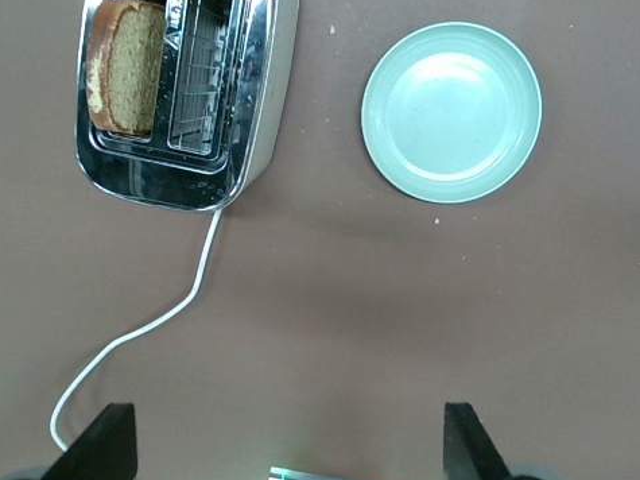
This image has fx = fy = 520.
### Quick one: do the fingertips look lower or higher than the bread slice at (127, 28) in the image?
lower

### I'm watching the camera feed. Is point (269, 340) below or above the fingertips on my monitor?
above

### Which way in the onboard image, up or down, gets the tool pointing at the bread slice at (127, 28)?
up

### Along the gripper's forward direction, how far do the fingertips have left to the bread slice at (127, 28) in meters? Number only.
0.24

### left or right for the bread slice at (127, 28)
left

